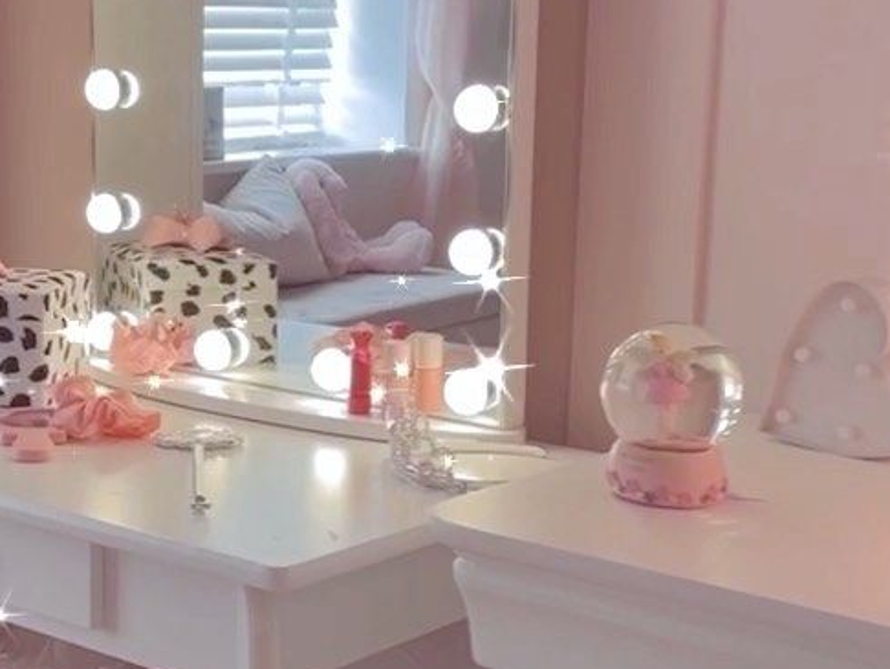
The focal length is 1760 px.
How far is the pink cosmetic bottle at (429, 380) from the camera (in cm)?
178.0
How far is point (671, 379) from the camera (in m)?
1.325
